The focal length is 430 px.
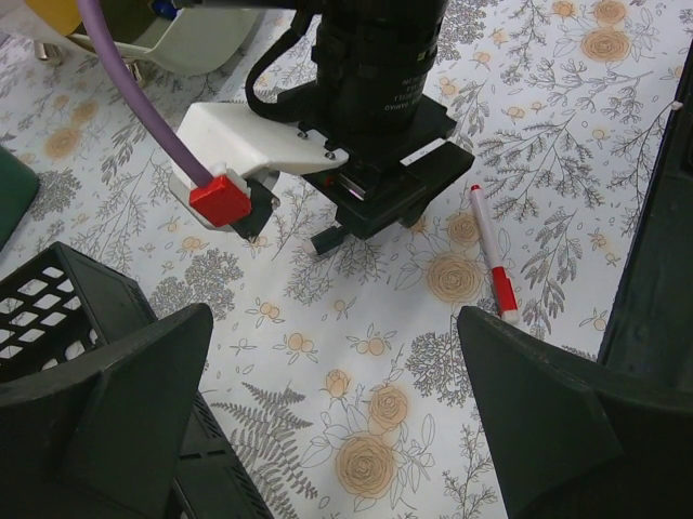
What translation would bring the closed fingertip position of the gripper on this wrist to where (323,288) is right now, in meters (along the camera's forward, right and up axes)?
(0.184, -0.010, -0.001)

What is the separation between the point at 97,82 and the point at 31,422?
0.501m

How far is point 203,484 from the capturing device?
0.759 feet

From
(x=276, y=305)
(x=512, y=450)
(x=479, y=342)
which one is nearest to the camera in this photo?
(x=512, y=450)

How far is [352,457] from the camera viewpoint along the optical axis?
0.939ft

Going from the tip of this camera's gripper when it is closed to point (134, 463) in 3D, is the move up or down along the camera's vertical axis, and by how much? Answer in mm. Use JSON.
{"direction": "down", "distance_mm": 27}

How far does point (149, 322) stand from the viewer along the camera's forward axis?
0.325 meters

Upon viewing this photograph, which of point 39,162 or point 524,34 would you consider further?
point 39,162

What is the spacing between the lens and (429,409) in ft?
0.950

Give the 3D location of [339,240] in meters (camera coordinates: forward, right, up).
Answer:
(0.339, 0.001, 0.018)

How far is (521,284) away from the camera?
0.310 m

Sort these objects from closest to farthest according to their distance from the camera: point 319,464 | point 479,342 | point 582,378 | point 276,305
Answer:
point 582,378
point 479,342
point 319,464
point 276,305

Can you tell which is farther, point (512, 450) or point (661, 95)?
point (661, 95)

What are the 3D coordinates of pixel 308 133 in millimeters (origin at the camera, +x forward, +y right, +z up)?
(217, -15, 67)

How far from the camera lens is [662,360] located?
0.913ft

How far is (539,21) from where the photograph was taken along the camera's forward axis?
1.295ft

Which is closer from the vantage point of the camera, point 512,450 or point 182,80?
point 512,450

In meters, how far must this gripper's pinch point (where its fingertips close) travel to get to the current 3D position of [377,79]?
0.115

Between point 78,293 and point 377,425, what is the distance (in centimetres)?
21.2

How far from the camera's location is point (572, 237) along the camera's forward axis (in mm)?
317

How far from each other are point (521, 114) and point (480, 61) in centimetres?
7.0

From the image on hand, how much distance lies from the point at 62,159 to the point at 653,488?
0.509m

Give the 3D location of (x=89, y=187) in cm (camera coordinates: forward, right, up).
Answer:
(40.7, -24.0, 7.3)

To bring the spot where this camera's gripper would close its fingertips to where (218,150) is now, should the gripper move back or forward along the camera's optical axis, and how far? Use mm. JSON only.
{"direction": "forward", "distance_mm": 37}

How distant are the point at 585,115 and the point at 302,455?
1.152ft

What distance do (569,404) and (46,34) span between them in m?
0.455

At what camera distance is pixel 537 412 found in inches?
3.61
